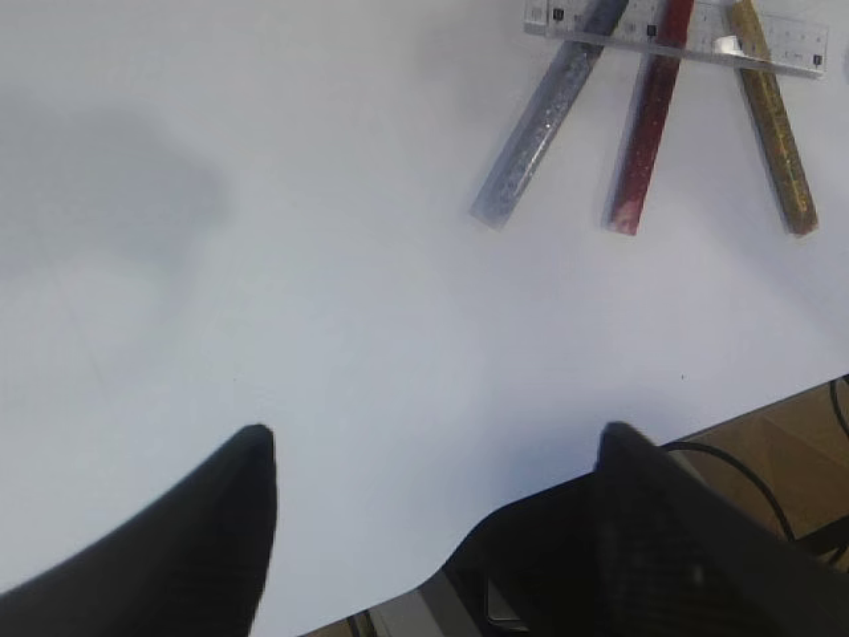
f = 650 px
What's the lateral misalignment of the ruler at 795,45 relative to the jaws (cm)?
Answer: Around 19.2 cm to the right.
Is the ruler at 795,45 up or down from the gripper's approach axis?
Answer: The gripper should go up.
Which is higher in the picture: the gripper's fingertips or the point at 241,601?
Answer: In the picture, the gripper's fingertips appear higher than the point at 241,601.
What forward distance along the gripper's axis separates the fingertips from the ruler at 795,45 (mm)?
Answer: Approximately 273 mm.
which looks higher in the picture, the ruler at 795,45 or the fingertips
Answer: In the picture, the ruler at 795,45 appears higher than the fingertips.
